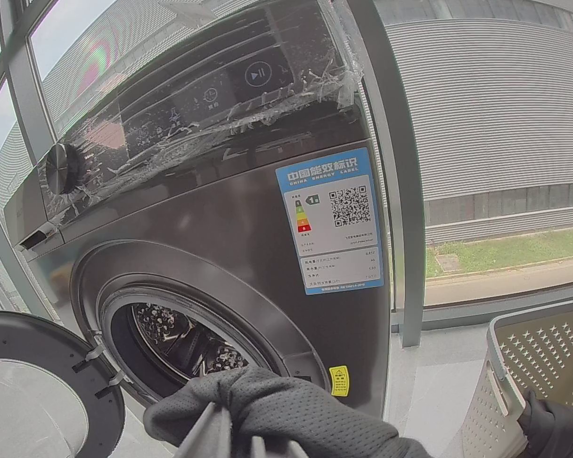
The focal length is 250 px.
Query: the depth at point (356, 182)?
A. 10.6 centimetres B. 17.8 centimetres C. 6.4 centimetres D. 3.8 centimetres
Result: B
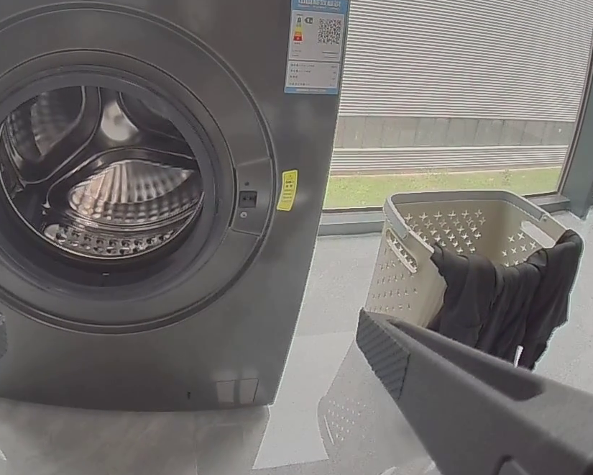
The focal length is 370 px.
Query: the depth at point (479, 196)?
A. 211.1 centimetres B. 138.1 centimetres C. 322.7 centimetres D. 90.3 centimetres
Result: D
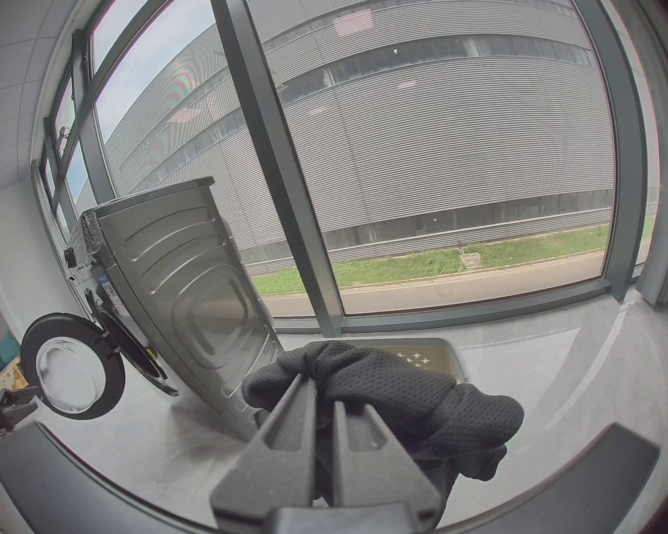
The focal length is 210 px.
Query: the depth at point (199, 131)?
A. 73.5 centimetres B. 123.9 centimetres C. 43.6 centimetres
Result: A
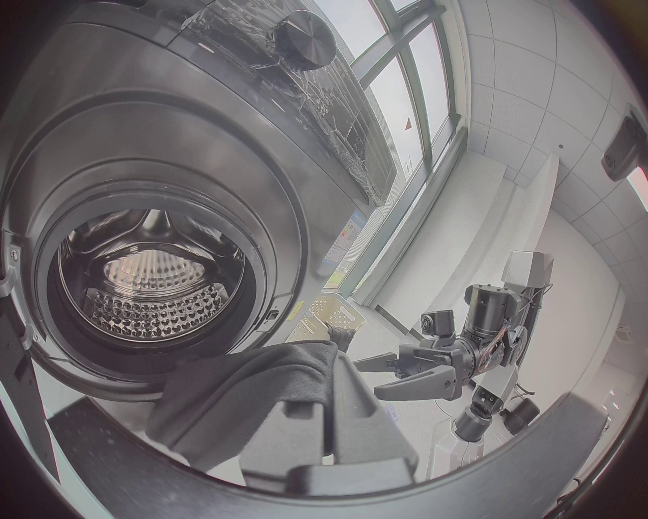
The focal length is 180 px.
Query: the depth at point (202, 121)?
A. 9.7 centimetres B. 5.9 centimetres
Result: A
